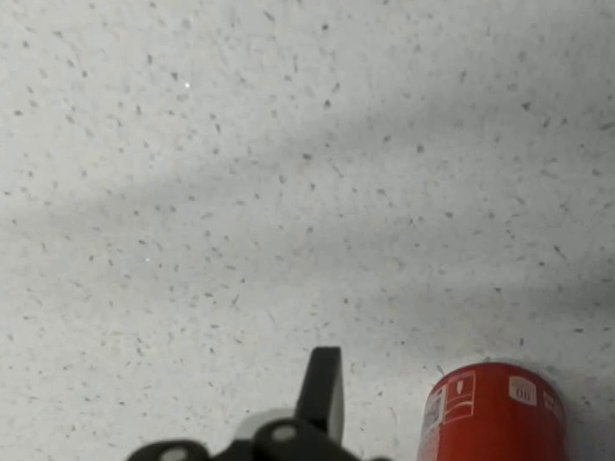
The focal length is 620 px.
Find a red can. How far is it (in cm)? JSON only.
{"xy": [494, 450], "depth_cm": 20.7}
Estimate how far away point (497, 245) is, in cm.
21.9
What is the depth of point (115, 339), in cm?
27.3
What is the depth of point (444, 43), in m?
0.186
